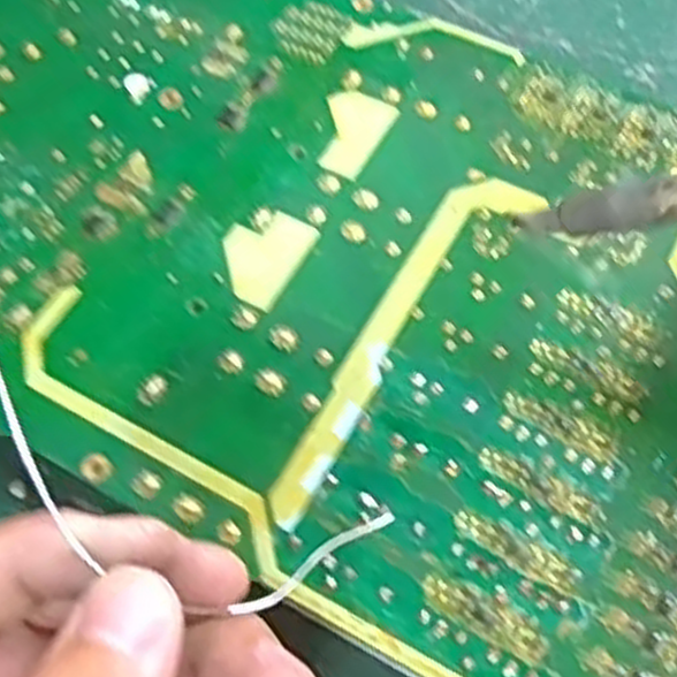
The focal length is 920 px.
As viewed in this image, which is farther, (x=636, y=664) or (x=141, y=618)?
(x=636, y=664)

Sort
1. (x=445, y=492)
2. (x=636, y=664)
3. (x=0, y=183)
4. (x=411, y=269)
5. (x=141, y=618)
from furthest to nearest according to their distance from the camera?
(x=0, y=183)
(x=411, y=269)
(x=445, y=492)
(x=636, y=664)
(x=141, y=618)

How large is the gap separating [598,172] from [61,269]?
177mm

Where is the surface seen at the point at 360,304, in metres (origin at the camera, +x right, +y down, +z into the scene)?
(0.007, -0.011, 0.288)

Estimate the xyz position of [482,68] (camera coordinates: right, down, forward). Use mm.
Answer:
(52, -96, 320)

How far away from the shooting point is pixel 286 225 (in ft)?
0.995

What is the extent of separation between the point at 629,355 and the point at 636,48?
0.154 m

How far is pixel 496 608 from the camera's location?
24.6cm

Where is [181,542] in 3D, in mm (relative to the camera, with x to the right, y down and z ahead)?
(-29, 38, 183)

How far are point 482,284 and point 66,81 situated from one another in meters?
0.173

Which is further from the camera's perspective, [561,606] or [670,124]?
[670,124]

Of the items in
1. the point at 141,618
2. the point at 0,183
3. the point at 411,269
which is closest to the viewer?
the point at 141,618

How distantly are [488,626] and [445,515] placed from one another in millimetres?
31

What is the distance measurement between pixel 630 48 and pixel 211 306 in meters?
0.200

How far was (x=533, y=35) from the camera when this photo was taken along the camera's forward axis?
365 millimetres

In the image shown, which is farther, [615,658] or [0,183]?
[0,183]

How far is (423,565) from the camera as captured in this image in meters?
0.254

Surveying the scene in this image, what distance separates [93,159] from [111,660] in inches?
8.00

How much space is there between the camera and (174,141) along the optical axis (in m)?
0.324

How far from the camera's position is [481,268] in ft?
0.940

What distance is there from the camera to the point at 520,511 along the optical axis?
10.05 inches

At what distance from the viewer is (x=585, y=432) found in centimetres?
26.1

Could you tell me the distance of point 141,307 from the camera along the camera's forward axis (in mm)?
298
